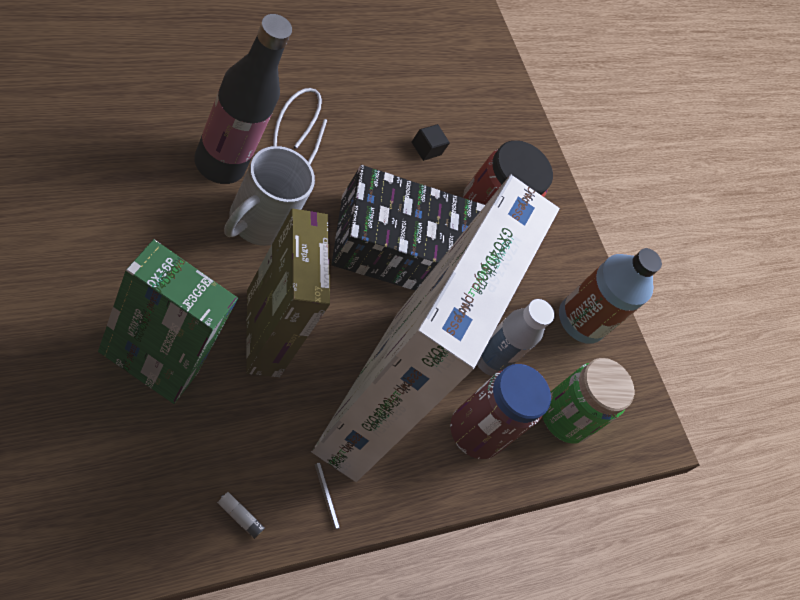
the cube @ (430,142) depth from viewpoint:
1.3 m
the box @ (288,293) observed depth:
1.0 m
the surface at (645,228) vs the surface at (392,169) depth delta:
1.2 m
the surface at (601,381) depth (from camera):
1.1 m
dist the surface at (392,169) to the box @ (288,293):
0.4 m
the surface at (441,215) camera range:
1.2 m
